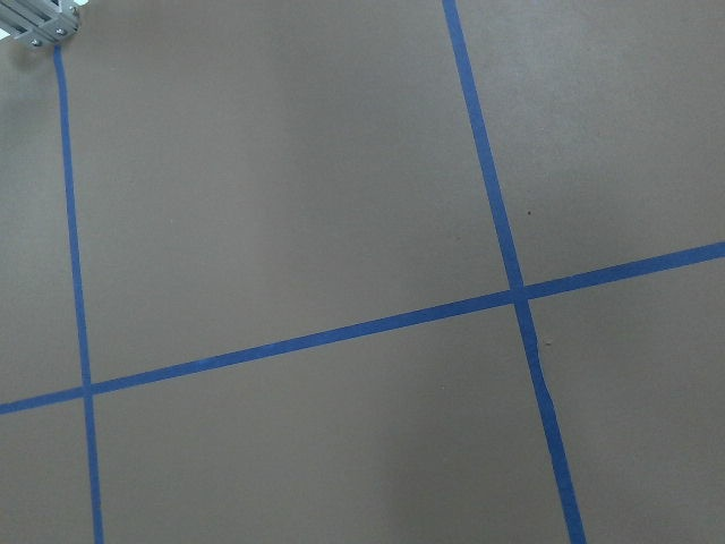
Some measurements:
Depth-wise, which is further back, the point at [647, 160] or the point at [365, 223]? -> point at [365, 223]
Depth-wise, which is further back, the point at [510, 65] or the point at [135, 99]? -> point at [135, 99]
i need the depth for the point at [383, 348]
(in millimetres) Leave out the unit. -> 402
What's the distance from my viewpoint to the point at [610, 135] in millimetres? Leave out the unit. -> 373
What's the distance from my viewpoint to the point at [376, 209] in millimetres? Leave out the unit. -> 420
